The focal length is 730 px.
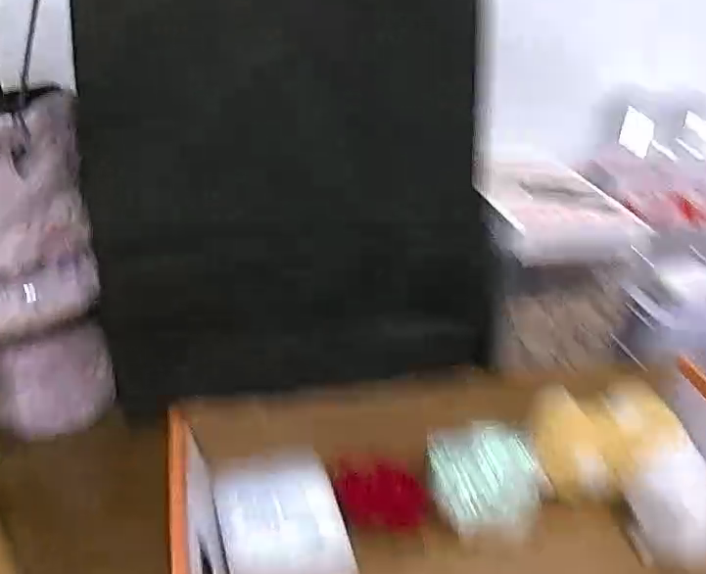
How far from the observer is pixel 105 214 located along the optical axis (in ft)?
1.473

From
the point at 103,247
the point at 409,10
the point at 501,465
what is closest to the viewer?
the point at 501,465

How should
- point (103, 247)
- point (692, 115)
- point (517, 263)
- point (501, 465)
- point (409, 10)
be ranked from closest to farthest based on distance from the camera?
1. point (501, 465)
2. point (409, 10)
3. point (103, 247)
4. point (517, 263)
5. point (692, 115)

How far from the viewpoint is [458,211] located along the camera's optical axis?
478 mm

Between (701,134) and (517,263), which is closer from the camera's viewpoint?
(517,263)

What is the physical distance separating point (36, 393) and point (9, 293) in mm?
86

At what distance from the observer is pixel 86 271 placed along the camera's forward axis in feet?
1.529

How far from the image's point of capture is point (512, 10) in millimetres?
536

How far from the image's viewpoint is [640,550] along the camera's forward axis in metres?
0.379

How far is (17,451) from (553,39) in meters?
0.517

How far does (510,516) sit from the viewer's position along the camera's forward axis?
1.239 ft

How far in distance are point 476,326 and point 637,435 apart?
0.148m

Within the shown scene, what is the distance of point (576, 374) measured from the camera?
441 millimetres

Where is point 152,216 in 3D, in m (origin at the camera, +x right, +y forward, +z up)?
(-0.126, 0.455, 0.048)

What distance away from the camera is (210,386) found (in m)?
0.507

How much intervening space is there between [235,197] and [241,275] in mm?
54

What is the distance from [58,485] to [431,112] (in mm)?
343

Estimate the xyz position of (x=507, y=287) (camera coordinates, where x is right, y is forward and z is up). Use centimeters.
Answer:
(10.8, 50.8, 0.2)

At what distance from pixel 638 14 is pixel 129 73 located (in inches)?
15.65

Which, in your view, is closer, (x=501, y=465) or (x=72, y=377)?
(x=501, y=465)

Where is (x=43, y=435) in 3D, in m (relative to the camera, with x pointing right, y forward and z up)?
(-0.230, 0.499, -0.101)

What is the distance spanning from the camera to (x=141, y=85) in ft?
1.381
